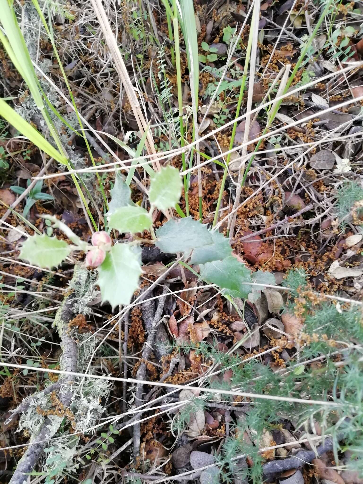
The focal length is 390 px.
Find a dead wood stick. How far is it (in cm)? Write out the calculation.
Position in the image: (144, 365)
Opposite edges: (133, 454), (165, 284)
Apparent span = sqrt((165 - 133)^2 + (454 - 284)^2) = 173 px
Actual span: about 13.5 cm
Distance = focal length * actual span / apparent span = 390 * 13.5 / 173 = 30.4 cm
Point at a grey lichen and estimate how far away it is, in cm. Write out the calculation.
Position in the image: (89, 404)
Opposite edges: (79, 431), (98, 379)
Apparent span = sqrt((98 - 79)^2 + (431 - 379)^2) = 55 px
Actual span: about 4.0 cm
Distance = focal length * actual span / apparent span = 390 * 4.0 / 55 = 28.4 cm
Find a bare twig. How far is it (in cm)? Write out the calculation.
Position in the image: (273, 225)
Opposite edges: (233, 242), (312, 206)
Apparent span = sqrt((312 - 233)^2 + (242 - 206)^2) = 87 px
Actual span: about 6.8 cm
Distance = focal length * actual span / apparent span = 390 * 6.8 / 87 = 30.5 cm
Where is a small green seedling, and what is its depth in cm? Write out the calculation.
Position in the image: (32, 195)
Opposite edges: (11, 189), (51, 195)
Apparent span = sqrt((51 - 11)^2 + (195 - 189)^2) = 40 px
Actual span: about 3.6 cm
Distance = focal length * actual span / apparent span = 390 * 3.6 / 40 = 35.1 cm
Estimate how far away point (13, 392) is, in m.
0.321
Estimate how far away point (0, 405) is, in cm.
32.6
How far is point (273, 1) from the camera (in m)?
0.349
